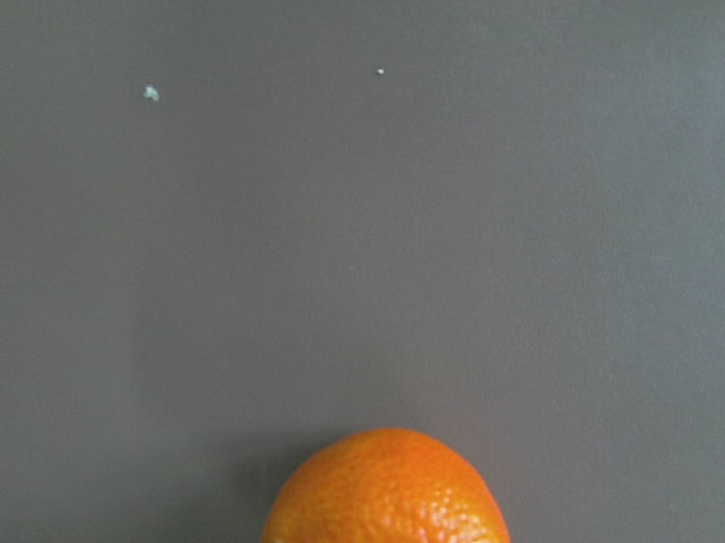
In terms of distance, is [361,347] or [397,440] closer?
[397,440]

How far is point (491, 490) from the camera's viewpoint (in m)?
0.180

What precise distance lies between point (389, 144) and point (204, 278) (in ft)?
0.271

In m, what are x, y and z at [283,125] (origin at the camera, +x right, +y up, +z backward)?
(-0.029, 0.053, -0.190)

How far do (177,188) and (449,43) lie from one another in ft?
0.365

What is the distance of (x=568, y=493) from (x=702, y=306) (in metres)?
0.078

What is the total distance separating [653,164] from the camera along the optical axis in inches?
7.01

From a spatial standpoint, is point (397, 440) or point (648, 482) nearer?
point (397, 440)

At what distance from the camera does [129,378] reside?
0.192 meters

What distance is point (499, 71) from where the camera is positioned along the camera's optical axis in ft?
0.603

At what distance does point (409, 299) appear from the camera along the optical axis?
184 mm

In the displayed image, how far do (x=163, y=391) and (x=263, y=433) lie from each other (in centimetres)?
4.0

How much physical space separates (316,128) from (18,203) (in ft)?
0.384

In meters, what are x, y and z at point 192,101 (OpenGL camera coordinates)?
(-0.064, 0.062, -0.194)

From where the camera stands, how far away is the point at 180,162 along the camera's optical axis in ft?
0.634

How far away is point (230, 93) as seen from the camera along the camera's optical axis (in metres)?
0.192

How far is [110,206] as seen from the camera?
19.5 centimetres

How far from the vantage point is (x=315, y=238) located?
0.616 ft

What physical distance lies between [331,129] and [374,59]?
2.9cm

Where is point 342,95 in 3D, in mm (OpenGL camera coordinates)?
(-8, 63, -189)
